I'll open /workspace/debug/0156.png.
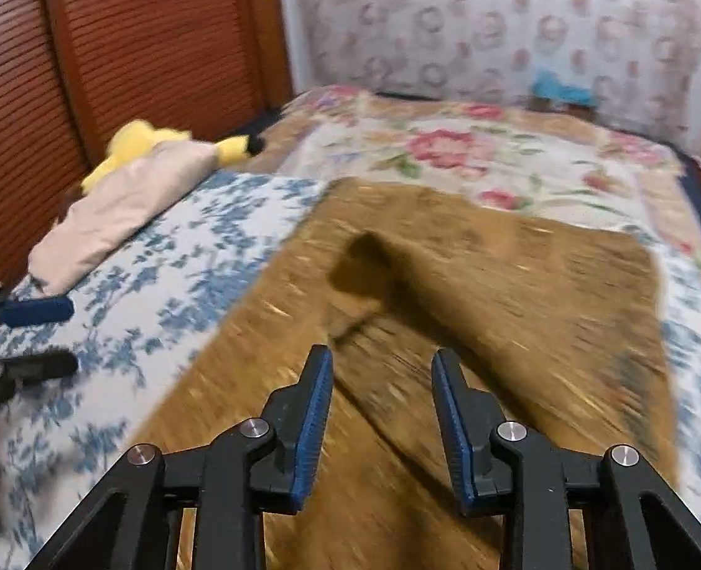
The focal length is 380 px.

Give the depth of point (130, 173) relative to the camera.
0.401 m.
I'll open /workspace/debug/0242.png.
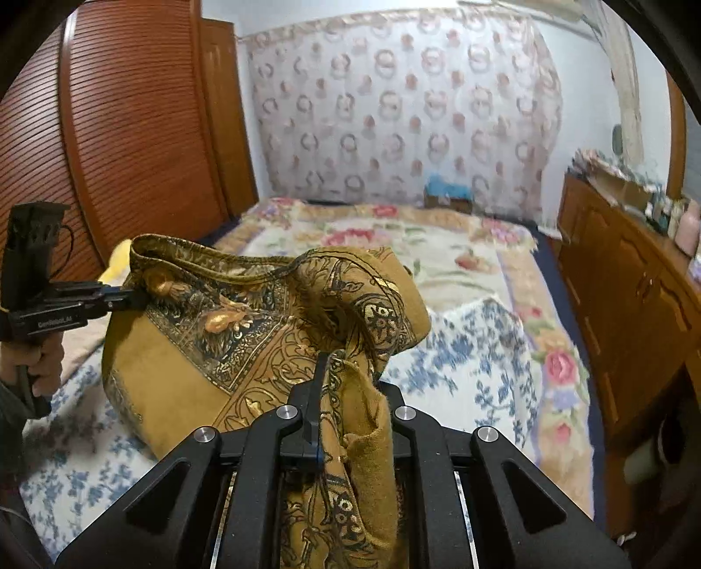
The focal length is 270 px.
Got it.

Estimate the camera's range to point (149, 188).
0.831 m.
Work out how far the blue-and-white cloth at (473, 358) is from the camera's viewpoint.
0.242 m.
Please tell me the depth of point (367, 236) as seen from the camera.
1.074 m.
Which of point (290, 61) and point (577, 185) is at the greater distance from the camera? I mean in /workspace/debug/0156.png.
Point (290, 61).
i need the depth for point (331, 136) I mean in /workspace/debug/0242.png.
1.751 m.
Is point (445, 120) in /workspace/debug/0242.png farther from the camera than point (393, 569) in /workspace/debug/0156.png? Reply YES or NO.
YES.
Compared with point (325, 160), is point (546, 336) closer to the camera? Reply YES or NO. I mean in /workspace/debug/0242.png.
YES.
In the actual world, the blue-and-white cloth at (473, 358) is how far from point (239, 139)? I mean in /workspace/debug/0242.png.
2.206 m.
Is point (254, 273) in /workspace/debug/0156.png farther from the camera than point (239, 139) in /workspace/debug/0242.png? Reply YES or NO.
NO.
